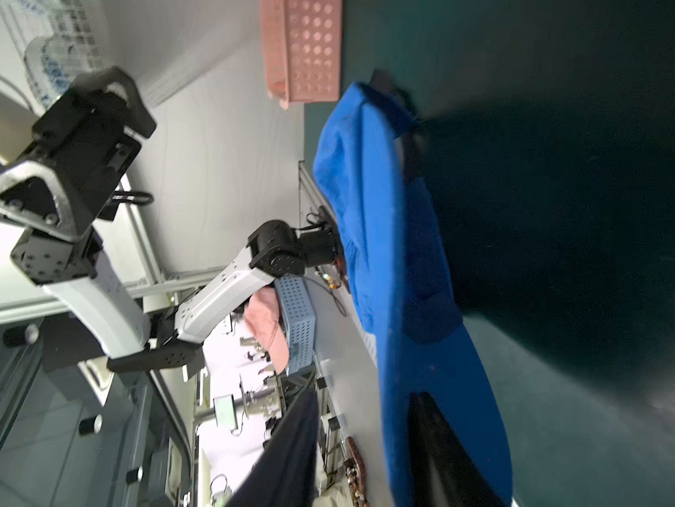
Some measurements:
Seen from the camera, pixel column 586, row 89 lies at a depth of 14 centimeters.
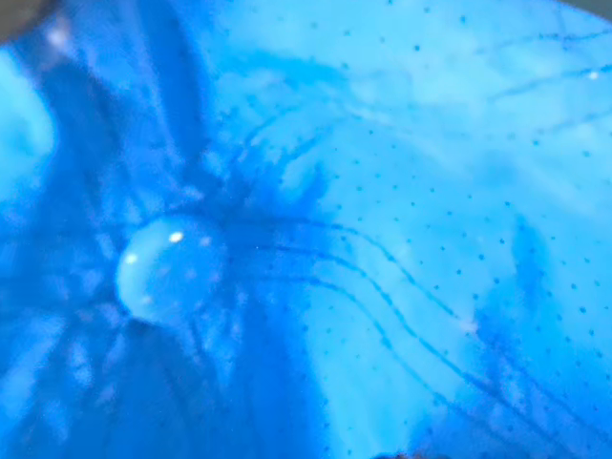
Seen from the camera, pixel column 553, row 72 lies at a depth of 9 centimeters.
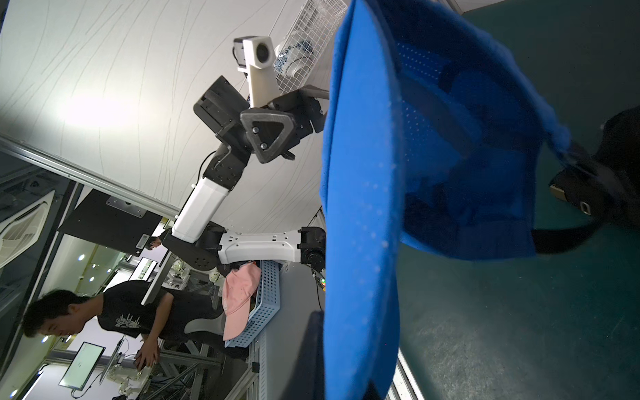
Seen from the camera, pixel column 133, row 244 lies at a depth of 81 centimeters.
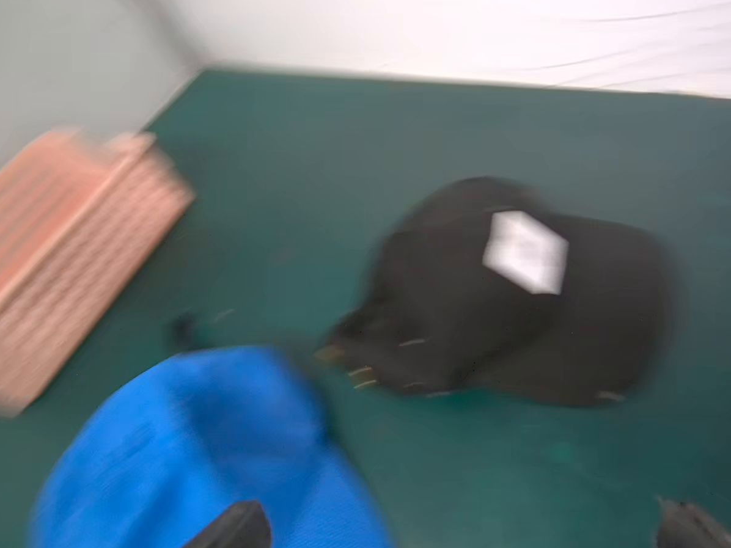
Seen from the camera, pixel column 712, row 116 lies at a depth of 37 centimeters.
